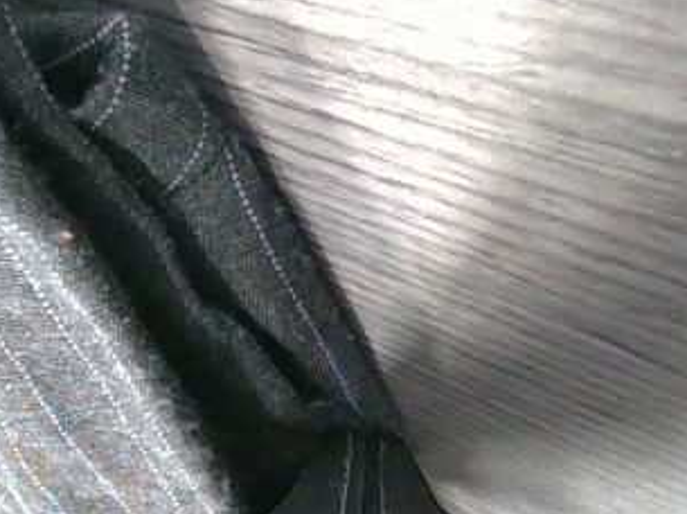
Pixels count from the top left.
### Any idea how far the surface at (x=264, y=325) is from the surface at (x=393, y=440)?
1.1 in.

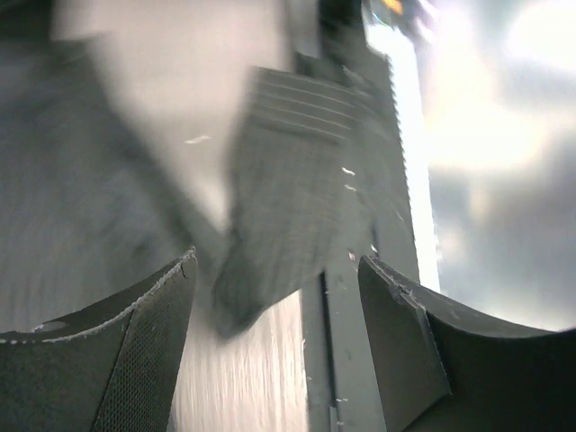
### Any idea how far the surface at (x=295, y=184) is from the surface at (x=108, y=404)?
12.0 in.

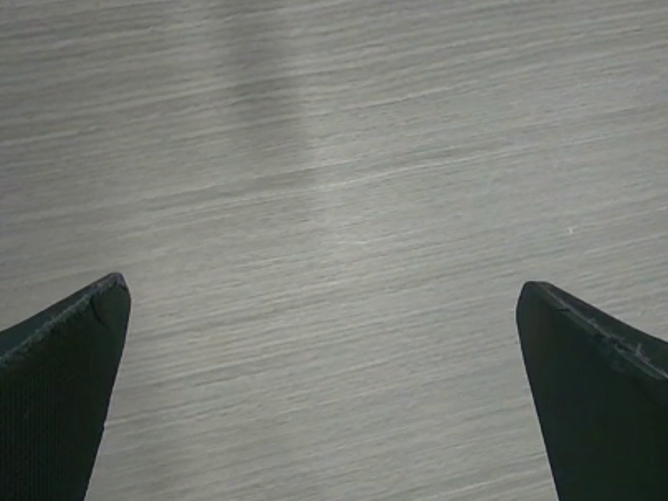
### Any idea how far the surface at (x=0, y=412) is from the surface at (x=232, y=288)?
9.4 in.

